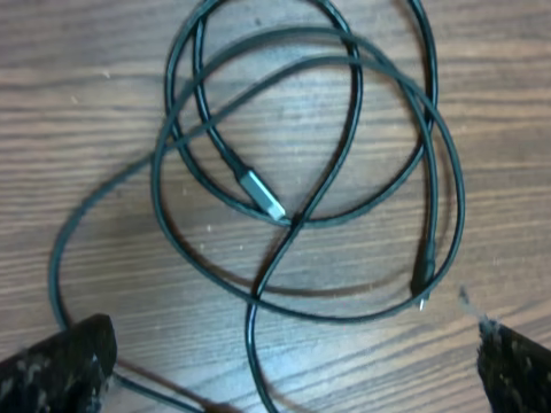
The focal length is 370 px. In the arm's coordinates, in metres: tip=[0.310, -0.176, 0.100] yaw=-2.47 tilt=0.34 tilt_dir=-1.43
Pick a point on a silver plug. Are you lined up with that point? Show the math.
Silver plug: pixel (265, 197)
Where the gripper would land: (265, 237)
Gap right in the image ≈ 0.000 m
Gap up in the image ≈ 0.023 m
Image right, in the arm's axes = (cos(yaw), sin(yaw)) = (cos(-2.47), sin(-2.47)) = (-0.783, -0.622)
Image up, in the arm's axes = (-sin(yaw), cos(yaw)) = (0.622, -0.783)
Move = gap right × image right + gap up × image up = 0.000 × (-0.783, -0.622) + 0.023 × (0.622, -0.783) = (0.014, -0.018) m
Target = tip + move = (0.310, -0.176) + (0.014, -0.018) = (0.324, -0.194) m
Length of the move = √(0.014² + (-0.018)²) = 0.023 m
Lined up (within 0.02 m)? 0.023 ≥ 0.02, so no
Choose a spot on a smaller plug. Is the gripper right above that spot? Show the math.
Smaller plug: pixel (420, 281)
Where the gripper would land: (265, 237)
Gap right in the image ≈ 0.092 m
Gap up in the image ≈ -0.029 m
Image right, in the arm's axes = (cos(yaw), sin(yaw)) = (cos(-2.47), sin(-2.47)) = (-0.783, -0.622)
Image up, in the arm's axes = (-sin(yaw), cos(yaw)) = (0.622, -0.783)
Move = gap right × image right + gap up × image up = 0.092 × (-0.783, -0.622) + (-0.029) × (0.622, -0.783) = (-0.090, -0.035) m
Target = tip + move = (0.310, -0.176) + (-0.090, -0.035) = (0.220, -0.211) m
Length of the move = √((-0.090)² + (-0.035)²) = 0.097 m
Lined up (within 0.02 m)? 0.097 ≥ 0.02, so no
